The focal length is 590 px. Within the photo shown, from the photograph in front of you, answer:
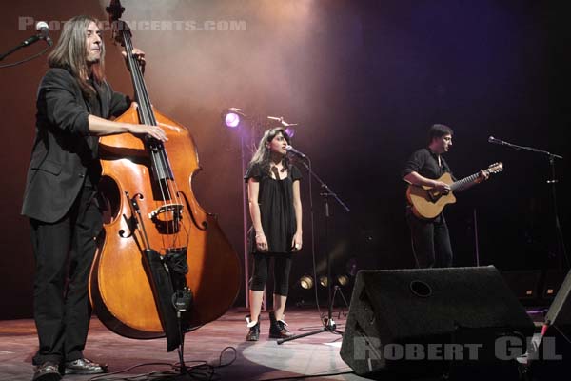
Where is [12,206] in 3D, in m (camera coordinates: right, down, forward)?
(-2.80, 0.16, 6.05)

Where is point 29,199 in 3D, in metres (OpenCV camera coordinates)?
(-1.11, 0.04, 2.56)

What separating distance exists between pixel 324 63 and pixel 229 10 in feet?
4.49

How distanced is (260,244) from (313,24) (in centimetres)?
414

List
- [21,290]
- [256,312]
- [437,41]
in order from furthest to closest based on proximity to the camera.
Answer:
[437,41], [21,290], [256,312]

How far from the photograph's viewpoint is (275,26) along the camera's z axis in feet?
24.0

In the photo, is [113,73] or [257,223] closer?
[257,223]

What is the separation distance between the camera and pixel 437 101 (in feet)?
24.3

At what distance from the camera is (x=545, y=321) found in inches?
80.9

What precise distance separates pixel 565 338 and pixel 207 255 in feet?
4.77

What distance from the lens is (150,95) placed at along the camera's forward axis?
681 centimetres

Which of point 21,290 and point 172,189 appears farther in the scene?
point 21,290

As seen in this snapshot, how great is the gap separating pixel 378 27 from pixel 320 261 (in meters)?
3.08

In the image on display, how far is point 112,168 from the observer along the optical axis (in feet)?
8.64

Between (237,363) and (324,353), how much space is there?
0.53 m

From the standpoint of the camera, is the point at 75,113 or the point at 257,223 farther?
the point at 257,223

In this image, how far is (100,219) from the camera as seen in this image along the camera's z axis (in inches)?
113

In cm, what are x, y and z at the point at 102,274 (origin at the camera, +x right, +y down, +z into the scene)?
(-74, 34, 237)

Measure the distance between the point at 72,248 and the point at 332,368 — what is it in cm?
135

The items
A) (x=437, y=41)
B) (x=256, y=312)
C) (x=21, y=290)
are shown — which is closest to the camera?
(x=256, y=312)

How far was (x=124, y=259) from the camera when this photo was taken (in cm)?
242

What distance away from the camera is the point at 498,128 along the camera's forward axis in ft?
23.5

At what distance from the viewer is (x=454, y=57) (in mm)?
7211
